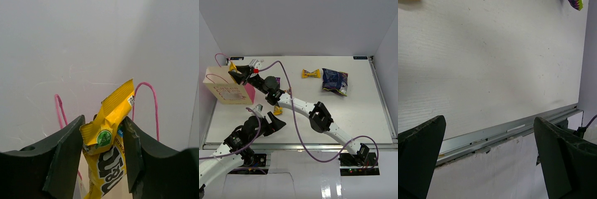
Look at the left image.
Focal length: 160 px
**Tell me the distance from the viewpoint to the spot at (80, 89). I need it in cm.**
~41.3cm.

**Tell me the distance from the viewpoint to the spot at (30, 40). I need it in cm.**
~35.4cm.

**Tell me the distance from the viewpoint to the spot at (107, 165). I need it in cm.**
~14.3cm.

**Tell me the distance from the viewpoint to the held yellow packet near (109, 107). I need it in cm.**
~13.2cm.

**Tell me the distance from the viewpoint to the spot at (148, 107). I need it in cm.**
~49.4cm.

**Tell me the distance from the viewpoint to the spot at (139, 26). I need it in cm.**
~41.8cm.

